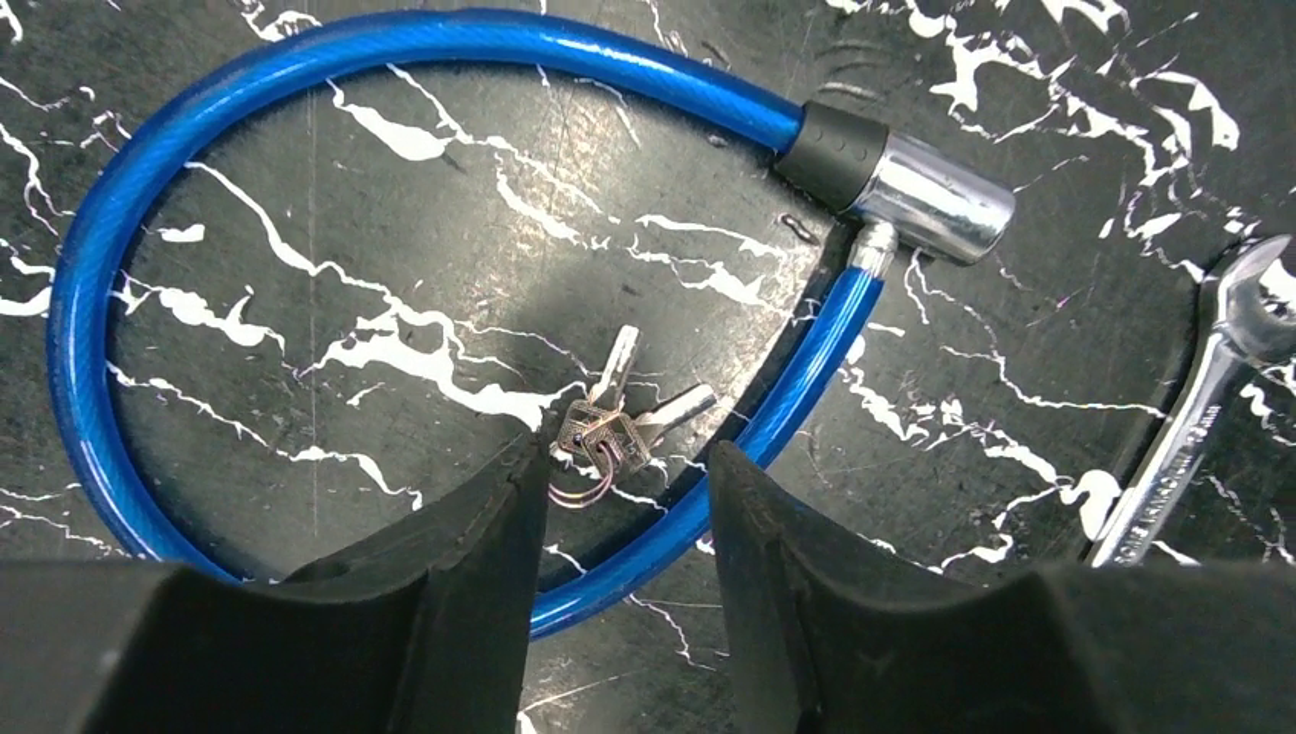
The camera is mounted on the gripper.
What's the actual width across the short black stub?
21 mm
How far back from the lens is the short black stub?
168 mm
